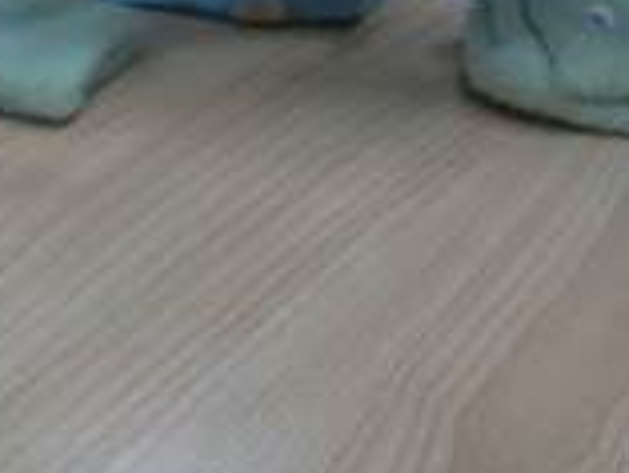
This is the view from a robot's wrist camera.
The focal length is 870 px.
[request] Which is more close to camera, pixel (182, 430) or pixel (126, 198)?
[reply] pixel (182, 430)
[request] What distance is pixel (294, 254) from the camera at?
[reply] 0.210m
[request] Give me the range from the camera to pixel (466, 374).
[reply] 0.185m
